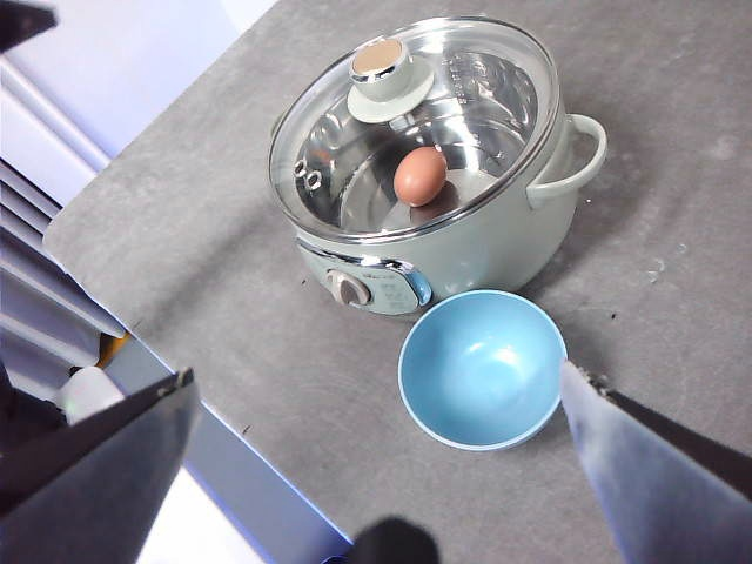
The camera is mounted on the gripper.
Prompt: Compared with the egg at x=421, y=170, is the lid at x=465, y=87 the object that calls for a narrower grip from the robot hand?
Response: no

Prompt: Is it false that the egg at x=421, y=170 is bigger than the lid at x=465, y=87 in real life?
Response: yes

